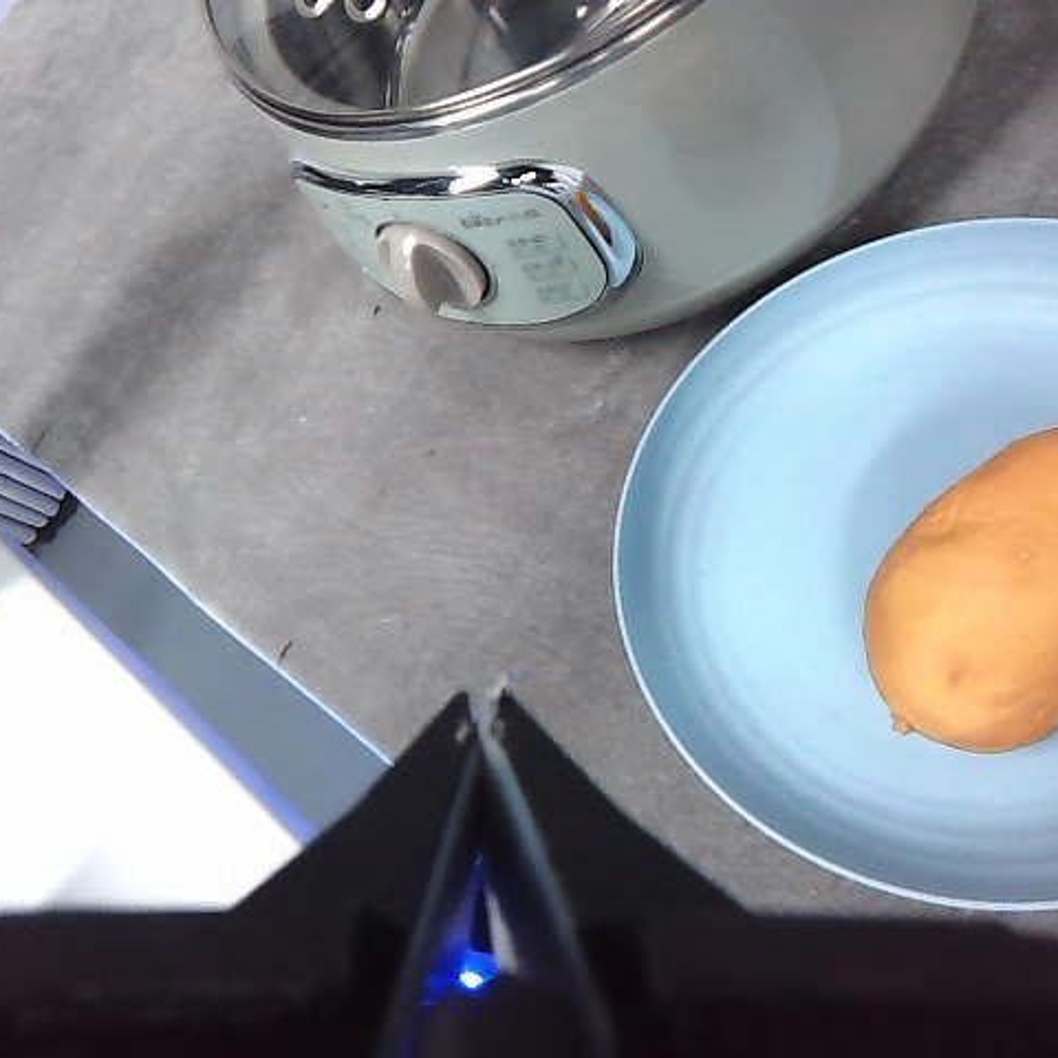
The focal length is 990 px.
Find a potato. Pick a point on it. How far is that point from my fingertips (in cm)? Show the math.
Where the fingertips would meet: at (481, 717), depth: about 13.4 cm
Potato: at (1021, 594), depth: about 23.5 cm
Forward = object depth - fingertip depth = 23.5 - 13.4 = 10.1 cm
Right of the fingertips: about 12.7 cm
Down from the fingertips: about -1.0 cm
Total distance = sqrt(forward^2 + right^2 + down^2) = sqrt(10.1^2 + 12.7^2 + (-1.0)^2) = 16.3 cm
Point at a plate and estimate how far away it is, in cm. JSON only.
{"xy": [889, 369], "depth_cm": 32.3}
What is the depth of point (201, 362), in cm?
48.9
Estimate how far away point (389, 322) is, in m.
0.440
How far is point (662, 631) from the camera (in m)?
0.321
